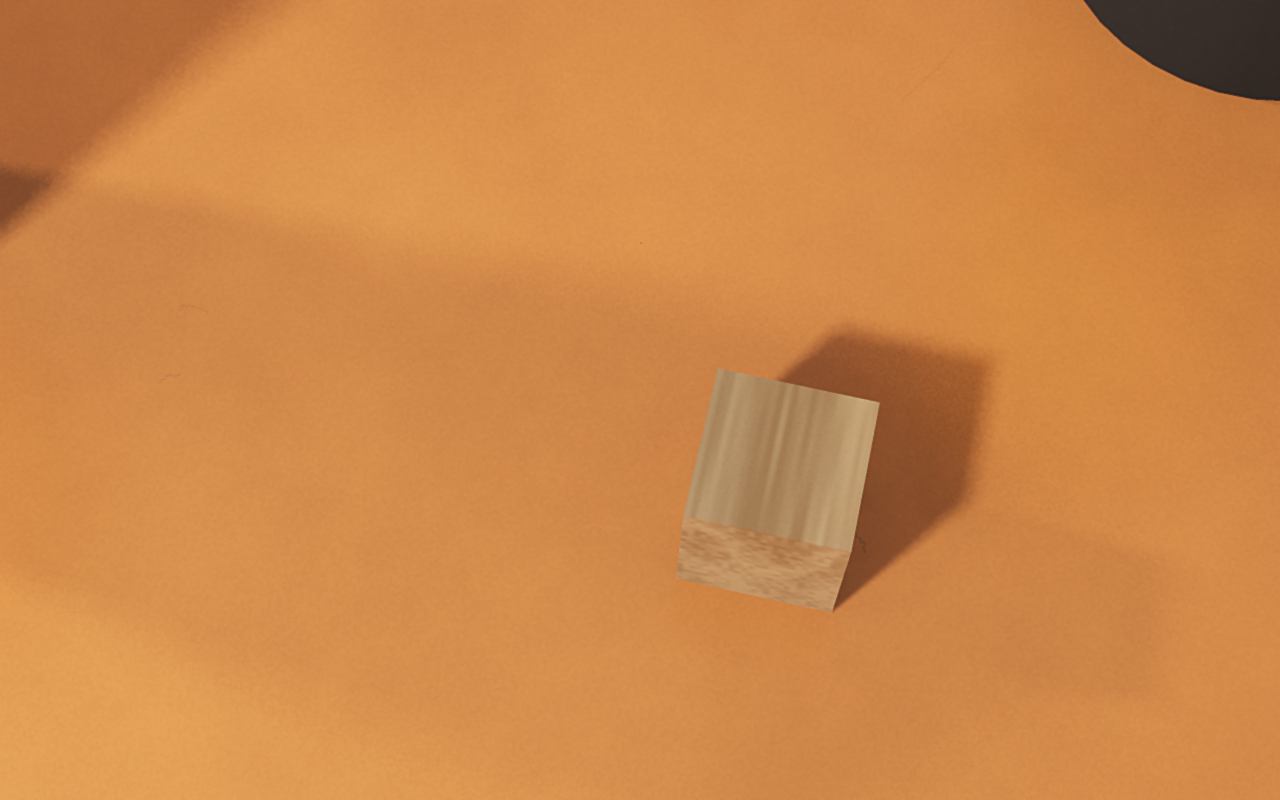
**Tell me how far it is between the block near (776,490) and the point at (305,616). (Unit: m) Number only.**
0.079

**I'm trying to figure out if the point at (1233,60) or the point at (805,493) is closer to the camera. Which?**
point at (805,493)

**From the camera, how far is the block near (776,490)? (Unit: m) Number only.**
0.301

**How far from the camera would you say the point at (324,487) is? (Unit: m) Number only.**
0.327

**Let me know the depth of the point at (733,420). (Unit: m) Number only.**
0.306

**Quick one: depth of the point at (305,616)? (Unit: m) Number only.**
0.317

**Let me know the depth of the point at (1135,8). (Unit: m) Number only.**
0.364

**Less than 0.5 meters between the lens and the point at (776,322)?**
Yes

